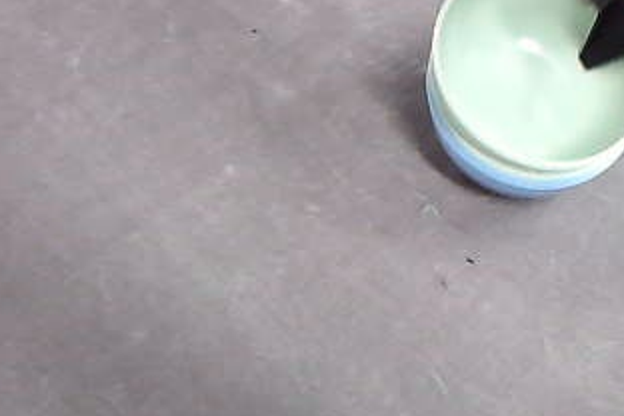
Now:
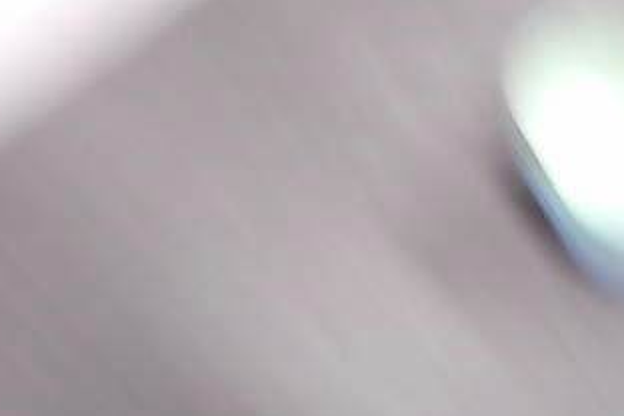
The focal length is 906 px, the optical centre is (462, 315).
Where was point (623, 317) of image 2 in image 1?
[500, 240]
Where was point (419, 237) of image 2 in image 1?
[294, 133]
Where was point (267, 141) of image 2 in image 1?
[132, 6]
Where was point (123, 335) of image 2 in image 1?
out of view
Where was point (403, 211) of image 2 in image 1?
[279, 103]
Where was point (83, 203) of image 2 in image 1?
out of view
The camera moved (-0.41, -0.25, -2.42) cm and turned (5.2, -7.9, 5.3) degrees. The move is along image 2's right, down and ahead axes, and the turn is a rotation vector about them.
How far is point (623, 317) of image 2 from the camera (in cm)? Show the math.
In image 1: (500, 240)
Lens distortion: small
Without the rotation = (500, 240) rotated by (-5.2, 7.9, -5.3) degrees = (623, 313)
Parallax in y = 313 - 317 = -4 px, too small to triangulate
Estimated depth ≈ 61.2 cm
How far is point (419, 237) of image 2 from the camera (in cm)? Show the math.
In image 1: (294, 133)
Lens distortion: small
Without the rotation = (294, 133) rotated by (-5.2, 7.9, -5.3) degrees = (410, 230)
Parallax in x = 410 - 419 = -9 px, too small to triangulate
Estimated depth ≈ 66.2 cm
